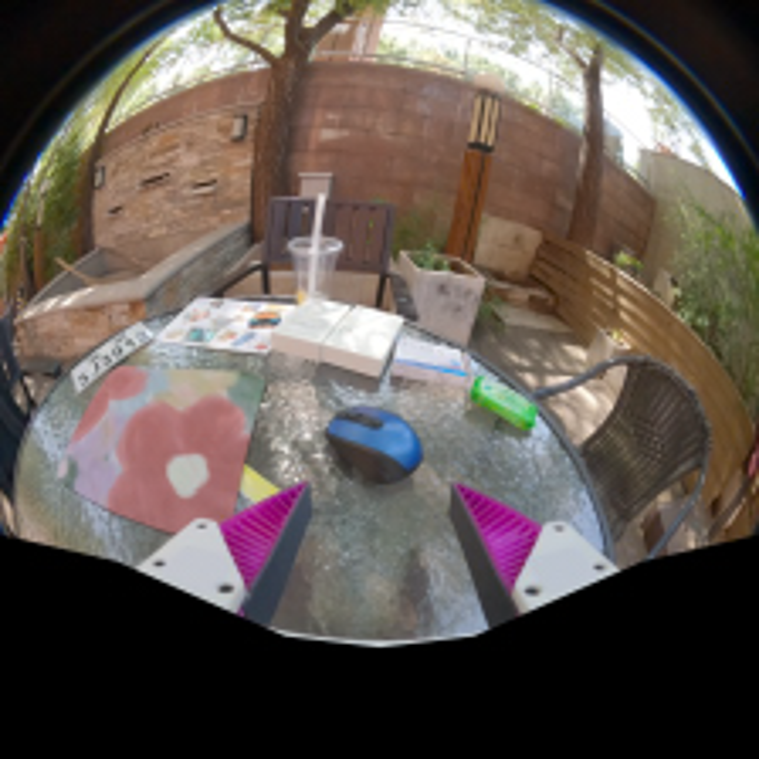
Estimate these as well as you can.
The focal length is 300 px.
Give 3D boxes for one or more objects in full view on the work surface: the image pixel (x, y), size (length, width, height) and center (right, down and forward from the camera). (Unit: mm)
- blue computer mouse: [384, 448]; [84, 52, 34]; [-5, 58, 262] mm

